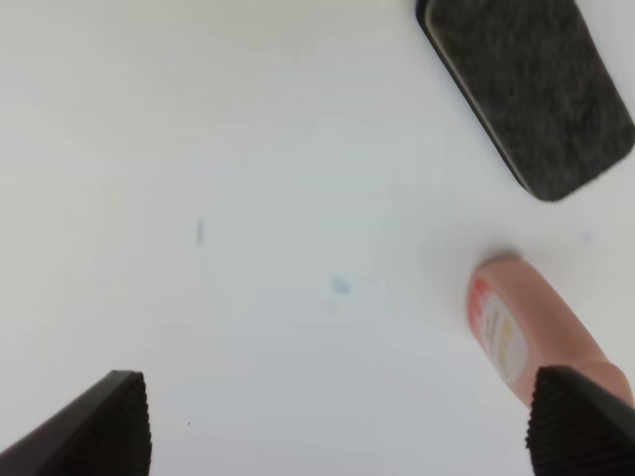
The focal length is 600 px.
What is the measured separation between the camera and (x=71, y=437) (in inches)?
3.63

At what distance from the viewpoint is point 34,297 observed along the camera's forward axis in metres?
0.249

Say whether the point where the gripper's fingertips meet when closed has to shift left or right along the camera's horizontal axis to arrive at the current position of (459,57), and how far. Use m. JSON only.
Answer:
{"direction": "right", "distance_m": 0.048}

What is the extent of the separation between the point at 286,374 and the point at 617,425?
0.687 ft

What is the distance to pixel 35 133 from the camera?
22.3 centimetres

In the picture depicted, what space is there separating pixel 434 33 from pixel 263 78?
66mm

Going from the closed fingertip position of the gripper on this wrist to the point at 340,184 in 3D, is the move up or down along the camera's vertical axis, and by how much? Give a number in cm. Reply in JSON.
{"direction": "up", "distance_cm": 5.4}

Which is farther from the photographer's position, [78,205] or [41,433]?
[78,205]

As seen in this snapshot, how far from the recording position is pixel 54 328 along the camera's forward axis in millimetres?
257

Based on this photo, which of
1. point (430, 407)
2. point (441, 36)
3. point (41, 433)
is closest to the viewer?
point (41, 433)

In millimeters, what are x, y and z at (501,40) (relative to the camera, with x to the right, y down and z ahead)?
(66, -75, 226)

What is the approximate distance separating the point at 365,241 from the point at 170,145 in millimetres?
92

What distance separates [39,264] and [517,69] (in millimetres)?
203

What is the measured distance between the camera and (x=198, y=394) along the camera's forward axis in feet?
0.935

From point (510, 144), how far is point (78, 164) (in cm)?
17.1

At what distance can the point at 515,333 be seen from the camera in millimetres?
252

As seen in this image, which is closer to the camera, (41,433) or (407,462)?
(41,433)

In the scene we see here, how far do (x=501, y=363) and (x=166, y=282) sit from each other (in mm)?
149

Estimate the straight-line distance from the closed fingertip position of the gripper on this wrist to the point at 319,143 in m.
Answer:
0.137

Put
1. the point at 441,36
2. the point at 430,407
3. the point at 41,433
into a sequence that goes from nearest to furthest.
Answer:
the point at 41,433, the point at 441,36, the point at 430,407

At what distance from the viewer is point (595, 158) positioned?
0.840 ft

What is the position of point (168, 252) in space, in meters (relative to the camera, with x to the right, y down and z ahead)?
(-0.065, 0.004, 0.252)

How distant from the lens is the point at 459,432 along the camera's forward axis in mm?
329

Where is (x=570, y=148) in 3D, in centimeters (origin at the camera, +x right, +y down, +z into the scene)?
(10.2, -3.9, 25.2)

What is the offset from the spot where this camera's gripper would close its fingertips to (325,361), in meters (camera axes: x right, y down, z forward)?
(-0.002, 0.028, 0.167)

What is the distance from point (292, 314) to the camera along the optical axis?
0.903ft
